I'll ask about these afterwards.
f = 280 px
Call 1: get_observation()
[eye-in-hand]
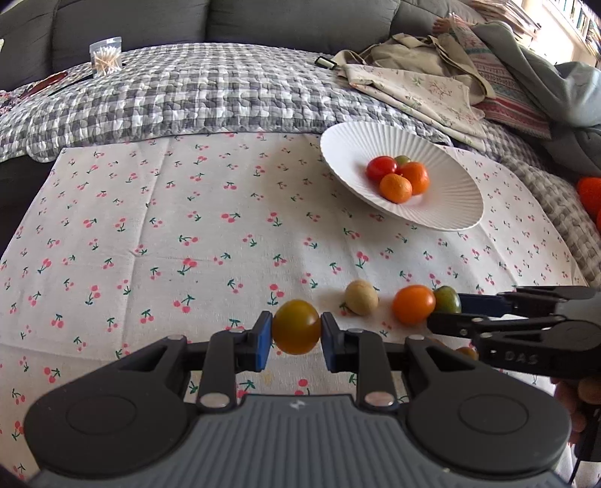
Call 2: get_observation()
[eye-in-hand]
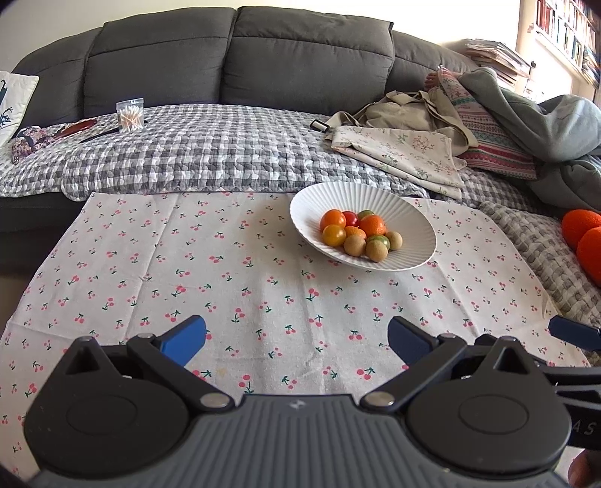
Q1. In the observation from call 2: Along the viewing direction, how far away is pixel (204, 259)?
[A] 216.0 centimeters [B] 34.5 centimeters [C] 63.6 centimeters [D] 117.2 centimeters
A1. [B]

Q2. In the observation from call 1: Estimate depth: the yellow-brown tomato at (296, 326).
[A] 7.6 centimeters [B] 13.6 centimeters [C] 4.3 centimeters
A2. [B]

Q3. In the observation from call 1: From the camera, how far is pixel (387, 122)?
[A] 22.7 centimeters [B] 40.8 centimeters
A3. [B]

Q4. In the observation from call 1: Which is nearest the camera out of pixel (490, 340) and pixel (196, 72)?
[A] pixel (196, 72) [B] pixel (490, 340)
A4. [B]

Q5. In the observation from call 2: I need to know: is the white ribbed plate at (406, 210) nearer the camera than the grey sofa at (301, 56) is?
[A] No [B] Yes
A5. [B]

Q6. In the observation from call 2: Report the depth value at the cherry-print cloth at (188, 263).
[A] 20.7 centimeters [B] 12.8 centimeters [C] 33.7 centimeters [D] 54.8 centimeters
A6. [C]

